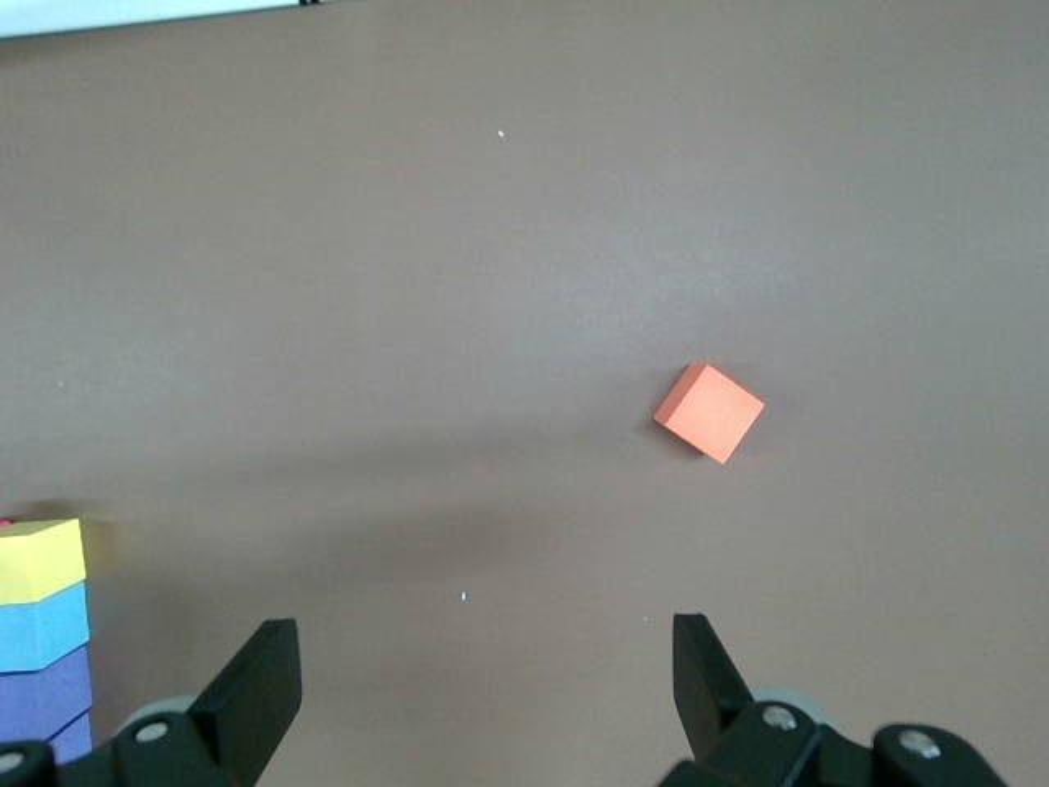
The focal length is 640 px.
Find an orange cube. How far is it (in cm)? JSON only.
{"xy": [712, 413], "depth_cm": 52.3}
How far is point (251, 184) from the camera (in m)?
0.582
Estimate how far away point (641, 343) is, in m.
0.581
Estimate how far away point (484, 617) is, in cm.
60.1
